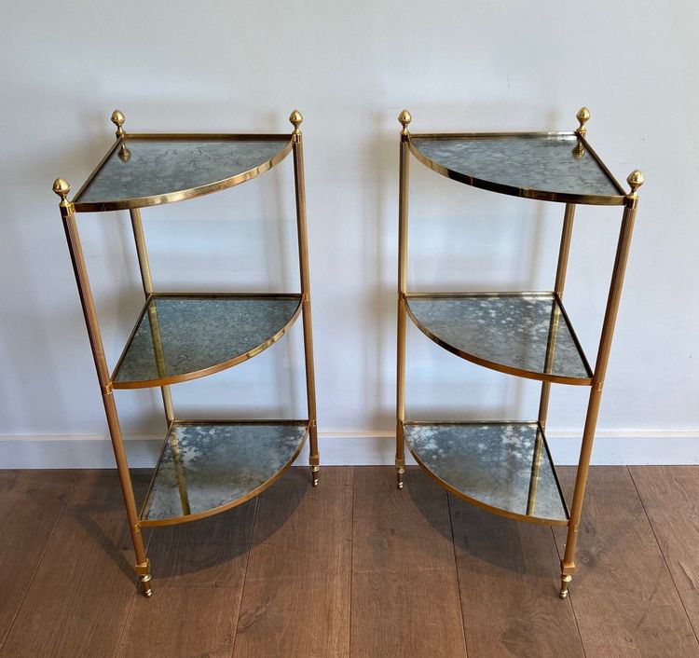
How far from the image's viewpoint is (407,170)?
5.47ft

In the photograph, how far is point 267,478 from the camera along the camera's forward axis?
187 cm

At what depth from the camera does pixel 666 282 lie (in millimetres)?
1882

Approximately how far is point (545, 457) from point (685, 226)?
63 centimetres

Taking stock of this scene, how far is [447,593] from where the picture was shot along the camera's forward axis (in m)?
1.79

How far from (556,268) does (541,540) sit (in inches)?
25.7

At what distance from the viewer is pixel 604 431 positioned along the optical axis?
2102 mm

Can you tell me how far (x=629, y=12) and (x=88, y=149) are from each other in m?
1.16

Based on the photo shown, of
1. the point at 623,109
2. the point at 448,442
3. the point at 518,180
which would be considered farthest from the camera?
the point at 448,442

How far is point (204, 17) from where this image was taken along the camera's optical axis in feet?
5.26

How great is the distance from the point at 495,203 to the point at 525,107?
0.70 ft

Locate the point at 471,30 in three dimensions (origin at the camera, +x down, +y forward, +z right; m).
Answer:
(-0.60, 1.60, 0.24)

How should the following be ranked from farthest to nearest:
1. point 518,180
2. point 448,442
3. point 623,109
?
point 448,442 → point 623,109 → point 518,180

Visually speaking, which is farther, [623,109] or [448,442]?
[448,442]

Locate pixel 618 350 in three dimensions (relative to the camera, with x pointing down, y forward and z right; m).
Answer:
(0.05, 1.97, 0.66)

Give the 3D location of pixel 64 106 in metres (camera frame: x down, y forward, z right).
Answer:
(-0.47, 1.70, -0.60)

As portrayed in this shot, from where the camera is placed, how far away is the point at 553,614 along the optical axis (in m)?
1.74

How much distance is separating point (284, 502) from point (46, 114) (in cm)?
108

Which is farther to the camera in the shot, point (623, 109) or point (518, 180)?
point (623, 109)

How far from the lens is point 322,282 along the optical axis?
1892 millimetres

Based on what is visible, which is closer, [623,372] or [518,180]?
[518,180]

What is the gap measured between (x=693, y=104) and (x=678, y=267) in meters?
0.38

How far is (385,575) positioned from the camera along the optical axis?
1.83 m
